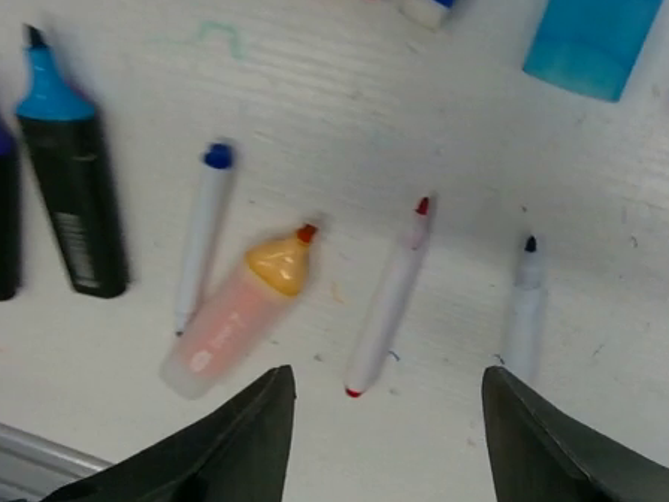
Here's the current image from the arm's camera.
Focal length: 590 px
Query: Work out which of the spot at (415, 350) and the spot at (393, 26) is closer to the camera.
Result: spot at (393, 26)
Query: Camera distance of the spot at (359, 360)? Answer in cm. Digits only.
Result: 22.0
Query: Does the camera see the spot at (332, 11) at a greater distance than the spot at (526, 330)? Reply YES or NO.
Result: NO
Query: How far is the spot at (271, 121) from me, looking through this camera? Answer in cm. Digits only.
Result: 19.2
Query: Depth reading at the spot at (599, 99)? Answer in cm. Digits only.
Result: 15.6
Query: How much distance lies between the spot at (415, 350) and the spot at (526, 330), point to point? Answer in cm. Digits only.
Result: 4.1
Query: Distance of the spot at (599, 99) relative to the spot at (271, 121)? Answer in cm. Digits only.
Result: 9.9
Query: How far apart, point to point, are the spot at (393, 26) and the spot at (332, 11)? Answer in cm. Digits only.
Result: 1.8
